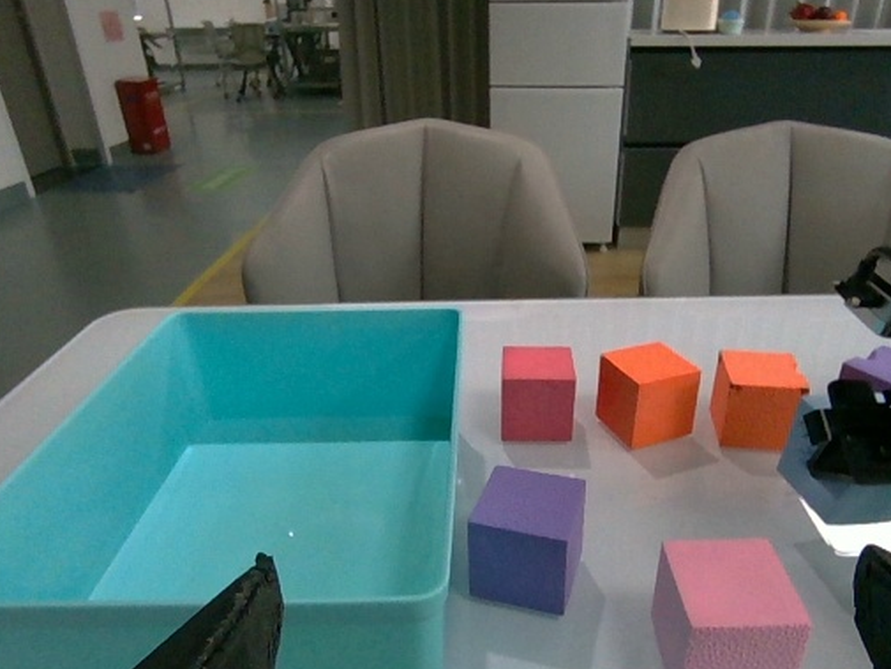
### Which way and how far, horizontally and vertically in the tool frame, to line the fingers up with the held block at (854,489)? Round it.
20 centimetres right, 17 centimetres down

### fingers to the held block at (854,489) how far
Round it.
36 centimetres

